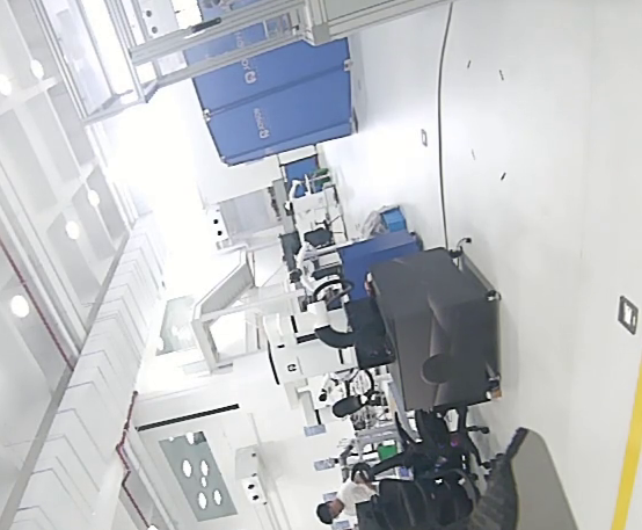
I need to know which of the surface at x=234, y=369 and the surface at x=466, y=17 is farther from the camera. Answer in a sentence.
That's the surface at x=234, y=369.
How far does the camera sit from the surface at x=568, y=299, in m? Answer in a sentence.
I'd estimate 2.34 meters.
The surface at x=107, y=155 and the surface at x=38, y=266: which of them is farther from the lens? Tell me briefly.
Looks like the surface at x=107, y=155.
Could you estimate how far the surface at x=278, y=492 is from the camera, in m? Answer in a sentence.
Its depth is about 6.84 meters.
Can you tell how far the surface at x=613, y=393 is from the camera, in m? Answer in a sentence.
I'd say 2.07 meters.
